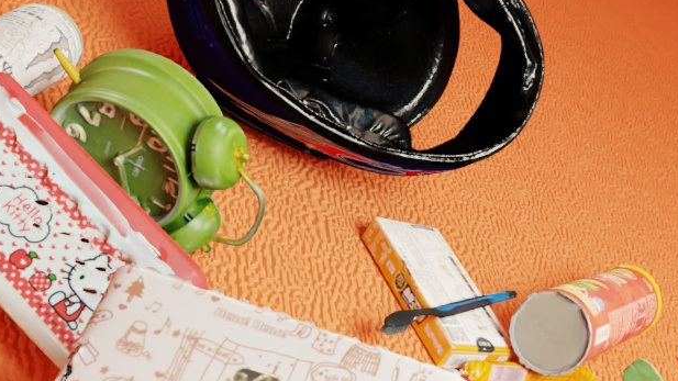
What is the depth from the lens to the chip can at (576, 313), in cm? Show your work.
Edge pixels: (514, 352), (655, 281)
True span across the line of sight ≈ 13.8 cm
Span in the image = sqrt((655 - 514)^2 + (352 - 281)^2) = 158 px
Focal length ≈ 1010 px
Distance from the camera = focal length * true span / span in the image = 1010 * 13.8 / 158 = 88.2 cm
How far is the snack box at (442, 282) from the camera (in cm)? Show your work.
Edge pixels: (379, 217), (466, 362)
True span across the line of sight ≈ 14.1 cm
Span in the image = sqrt((466 - 379)^2 + (362 - 217)^2) = 169 px
Distance from the camera = focal length * true span / span in the image = 1010 * 14.1 / 169 = 84.3 cm
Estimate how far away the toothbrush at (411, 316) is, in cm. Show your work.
Edge pixels: (380, 331), (514, 290)
True span across the line of sight ≈ 11.0 cm
Span in the image = sqrt((514 - 380)^2 + (331 - 290)^2) = 140 px
Distance from the camera = focal length * true span / span in the image = 1010 * 11.0 / 140 = 79.4 cm
